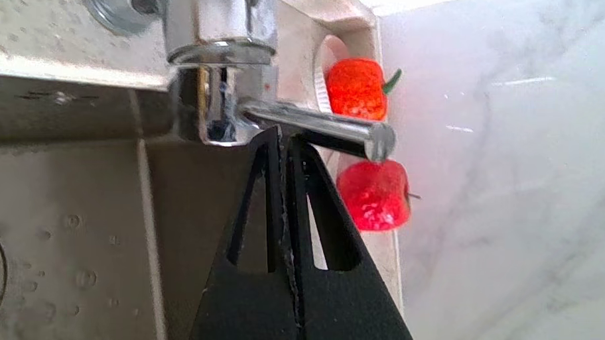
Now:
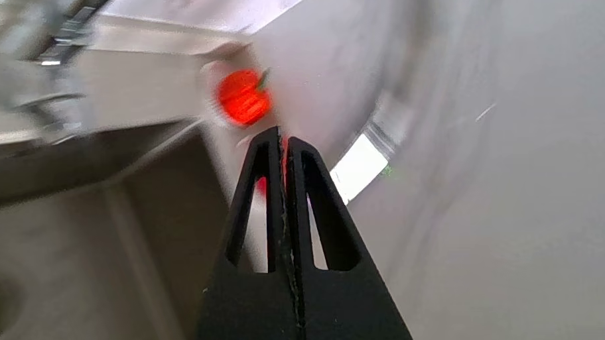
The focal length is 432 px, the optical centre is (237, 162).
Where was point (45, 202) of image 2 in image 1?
[67, 156]
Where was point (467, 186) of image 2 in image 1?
out of view
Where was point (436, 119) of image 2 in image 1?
[598, 201]
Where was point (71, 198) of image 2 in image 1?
[99, 157]
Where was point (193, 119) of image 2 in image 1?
[300, 106]
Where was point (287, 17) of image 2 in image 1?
[435, 11]
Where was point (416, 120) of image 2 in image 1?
[569, 193]
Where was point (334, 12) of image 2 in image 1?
[505, 25]
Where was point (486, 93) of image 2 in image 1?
out of view
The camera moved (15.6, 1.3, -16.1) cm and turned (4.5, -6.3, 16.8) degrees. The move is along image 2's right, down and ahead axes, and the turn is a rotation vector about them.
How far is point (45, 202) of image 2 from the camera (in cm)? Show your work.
Same point in image 1: (67, 156)
Lens distortion: small
Without the rotation = (67, 156) rotated by (-4.5, 6.3, -16.8) degrees = (128, 230)
Shift in x = 128 - 45 = 83 px
Pixels from centre = 128 - 237 = -109 px
Depth = (focal length · move right - pixels from centre · move ahead) / shift = (432 · 15.6 - (-109) · (-16.1)) / 83 = (6739.2 - 1754.9) / 83 = 4984.3 / 83 = 60.1 cm
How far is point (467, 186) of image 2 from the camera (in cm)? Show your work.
Same point in image 1: out of view, so can't triangulate
Depth ≈ 54.1 cm
